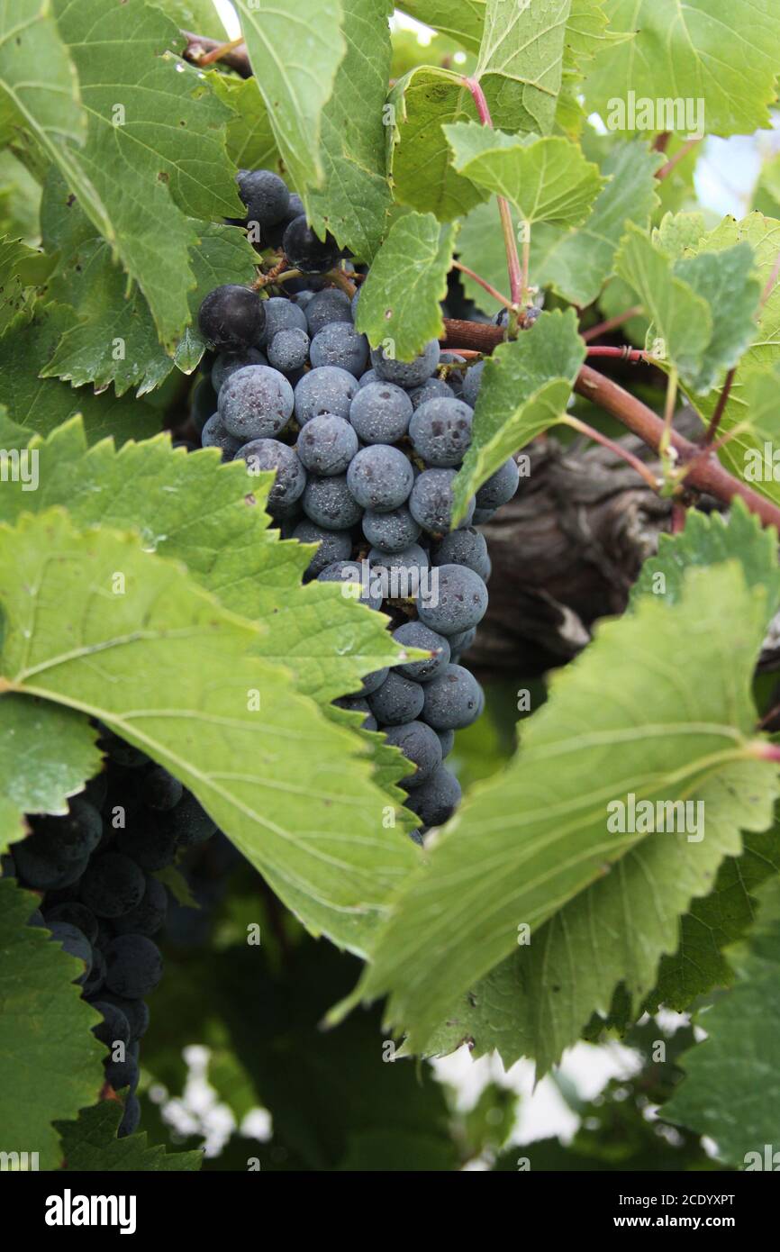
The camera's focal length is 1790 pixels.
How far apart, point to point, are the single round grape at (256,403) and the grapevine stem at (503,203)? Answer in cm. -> Looks like 6.3 cm.
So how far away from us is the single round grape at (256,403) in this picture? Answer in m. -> It's 0.353 m away.
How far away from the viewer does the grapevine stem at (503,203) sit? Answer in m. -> Roughly 0.355 m.
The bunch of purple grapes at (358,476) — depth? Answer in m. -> 0.347 m or so.
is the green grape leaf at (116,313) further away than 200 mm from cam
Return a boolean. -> true
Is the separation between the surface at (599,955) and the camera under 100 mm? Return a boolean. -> false
